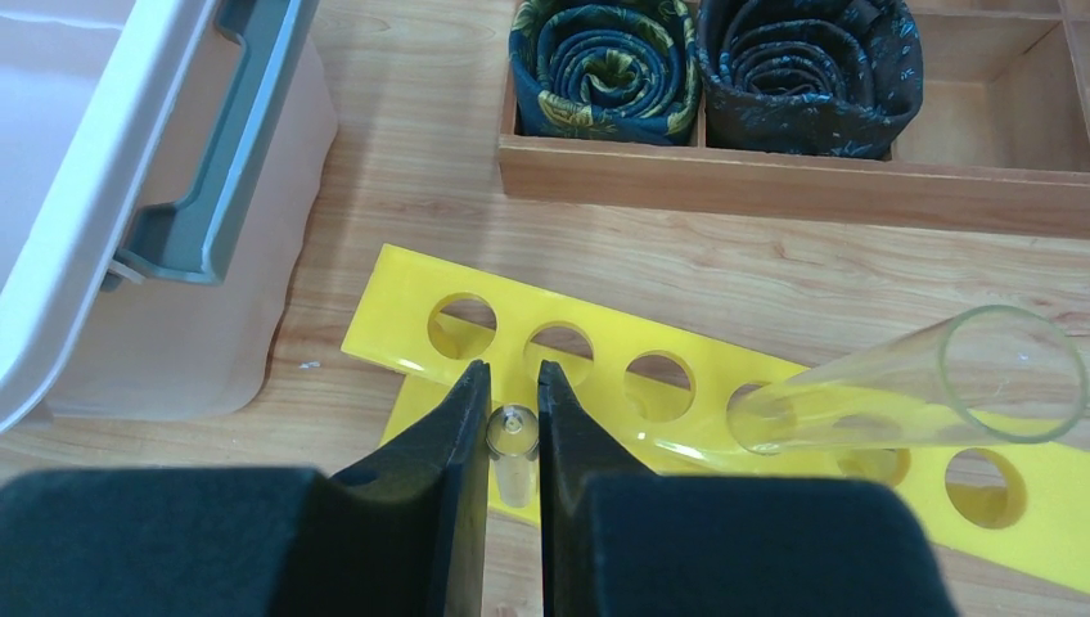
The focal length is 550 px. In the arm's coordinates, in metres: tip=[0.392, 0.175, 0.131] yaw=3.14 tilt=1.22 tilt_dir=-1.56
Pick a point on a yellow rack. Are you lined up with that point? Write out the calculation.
Yellow rack: at (585, 337)
Going straight down, the gripper lands at: (534, 432)
Gap right in the image ≈ 0.020 m
Gap up in the image ≈ 0.018 m
Image right, in the arm's axes = (cos(yaw), sin(yaw)) = (cos(3.14), sin(3.14)) = (-1.000, 0.002)
Image up, in the arm's axes = (-sin(yaw), cos(yaw)) = (-0.002, -1.000)
Move = gap right × image right + gap up × image up = 0.020 × (-1.000, 0.002) + 0.018 × (-0.002, -1.000) = (-0.020, -0.018) m
Goal = tip + move = (0.392, 0.175) + (-0.020, -0.018) = (0.372, 0.157) m
Length of the move = √((-0.020)² + (-0.018)²) = 0.027 m
Lined up (within 0.02 m)? 0.027 ≥ 0.02, so no
